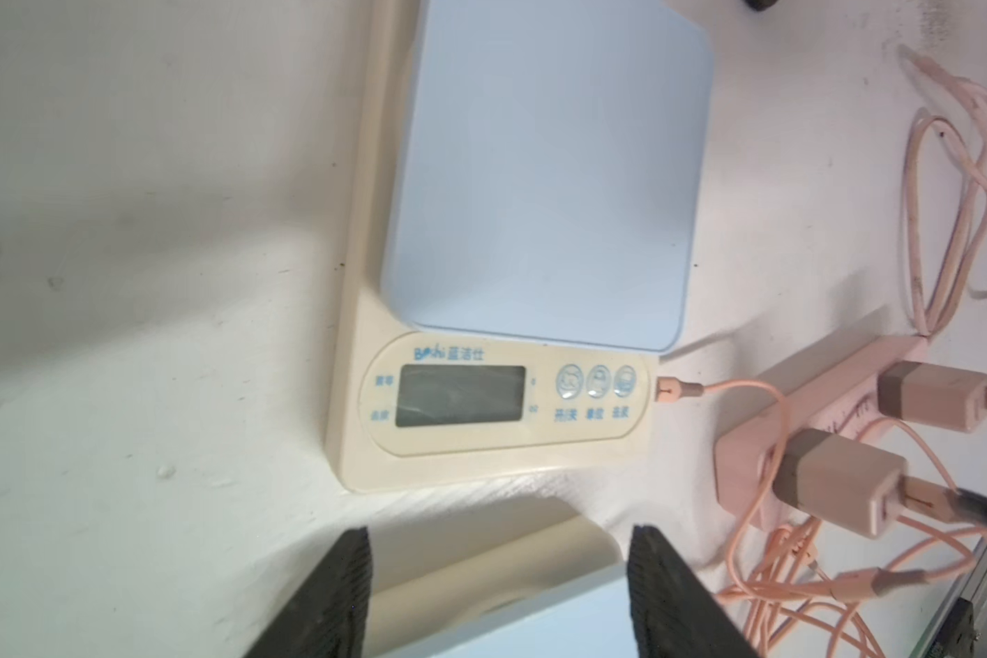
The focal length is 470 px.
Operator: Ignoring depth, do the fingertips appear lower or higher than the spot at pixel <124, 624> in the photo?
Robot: Higher.
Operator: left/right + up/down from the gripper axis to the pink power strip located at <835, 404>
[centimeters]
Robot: Right: 19.5 centimeters, down: 9.5 centimeters.
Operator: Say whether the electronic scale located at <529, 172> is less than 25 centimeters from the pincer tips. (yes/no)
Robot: Yes.
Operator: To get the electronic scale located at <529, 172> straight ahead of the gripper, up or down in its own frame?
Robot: Up.
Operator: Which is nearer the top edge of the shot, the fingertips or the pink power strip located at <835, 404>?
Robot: The pink power strip located at <835, 404>.
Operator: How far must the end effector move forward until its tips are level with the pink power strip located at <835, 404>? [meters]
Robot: About 0.155 meters.
